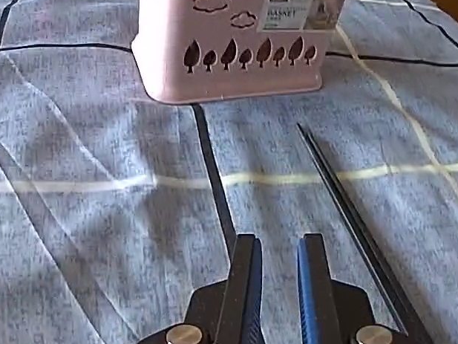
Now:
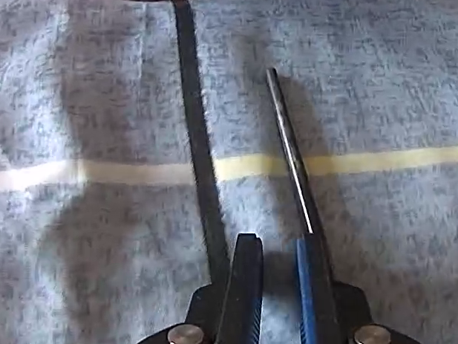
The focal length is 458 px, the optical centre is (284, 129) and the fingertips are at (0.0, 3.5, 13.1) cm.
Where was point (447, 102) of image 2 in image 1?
[353, 149]
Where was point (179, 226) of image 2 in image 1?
[204, 206]
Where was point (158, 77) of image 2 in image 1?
[188, 141]
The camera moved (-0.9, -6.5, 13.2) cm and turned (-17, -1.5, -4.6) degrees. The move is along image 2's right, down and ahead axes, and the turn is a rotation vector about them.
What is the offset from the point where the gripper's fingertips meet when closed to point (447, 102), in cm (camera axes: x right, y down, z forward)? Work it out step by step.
In image 1: (353, 149)
Lens distortion: small
Corrected for the turn = (353, 149) rotated by (17, 1.5, 4.6) degrees = (371, 17)
Shift in y = 17 - 102 = -85 px
Pixels from centre = 17 - 129 = -112 px
Depth = (focal length * move down - pixels from centre * move ahead) / shift = (458 * (-6.5) - (-112) * 13.2) / (-85) = (-2977 - (-1478.4)) / (-85) = -1498.6 / (-85) = 17.6 cm
Right of the camera ≈ 6.6 cm
Down from the camera ≈ -1.1 cm
From the fingertips = (right, down, depth) - fingertips = (6.6, -1.1, 17.6) - (0.0, 3.5, 13.1) = (6.6, -4.6, 4.5) cm
Between the fingers? no
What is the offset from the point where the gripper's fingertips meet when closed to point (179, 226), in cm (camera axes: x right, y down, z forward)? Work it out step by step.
In image 1: (204, 206)
Lens distortion: small
Corrected for the turn = (204, 206) rotated by (17, 1.5, 4.6) degrees = (216, 63)
Shift in y = 63 - 226 = -163 px
Pixels from centre = 63 - 129 = -66 px
Depth = (focal length * move down - pixels from centre * move ahead) / shift = (458 * (-6.5) - (-66) * 13.2) / (-163) = (-2977 - (-871.2)) / (-163) = -2105.8 / (-163) = 12.9 cm
Right of the camera ≈ -3.1 cm
Down from the camera ≈ 2.8 cm
From the fingertips = (right, down, depth) - fingertips = (-3.1, 2.8, 12.9) - (0.0, 3.5, 13.1) = (-3.1, -0.7, -0.2) cm
Between the fingers? maybe
